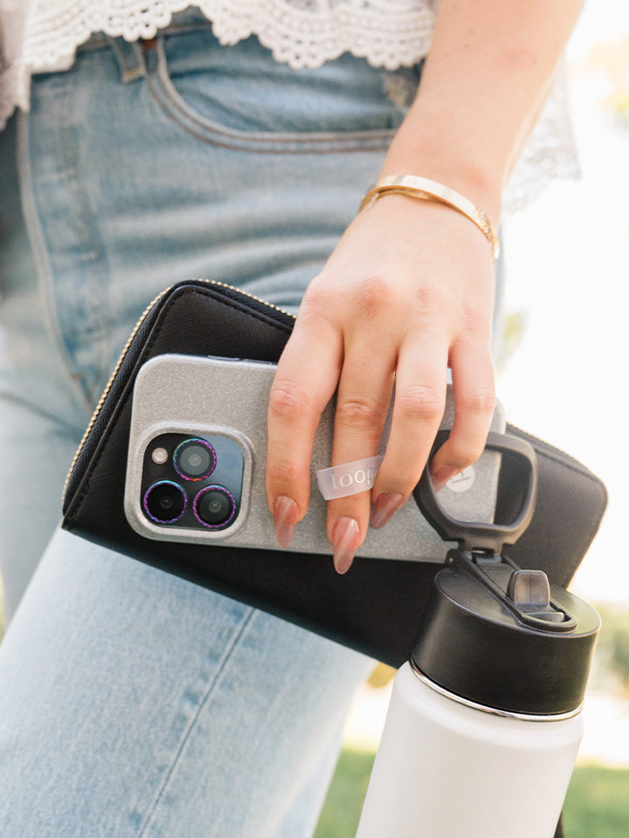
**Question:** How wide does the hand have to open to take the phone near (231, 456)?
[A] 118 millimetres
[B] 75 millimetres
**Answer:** B

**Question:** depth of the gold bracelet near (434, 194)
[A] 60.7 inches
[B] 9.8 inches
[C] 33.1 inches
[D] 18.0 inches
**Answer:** D

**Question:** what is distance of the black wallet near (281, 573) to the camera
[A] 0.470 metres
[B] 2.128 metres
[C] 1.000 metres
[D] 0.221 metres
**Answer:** A

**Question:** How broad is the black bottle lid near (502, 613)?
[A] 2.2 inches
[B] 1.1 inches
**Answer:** A

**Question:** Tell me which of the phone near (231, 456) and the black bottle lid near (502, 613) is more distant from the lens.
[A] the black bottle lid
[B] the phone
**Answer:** B

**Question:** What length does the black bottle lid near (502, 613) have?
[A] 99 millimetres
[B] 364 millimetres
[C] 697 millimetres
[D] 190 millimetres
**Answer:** A

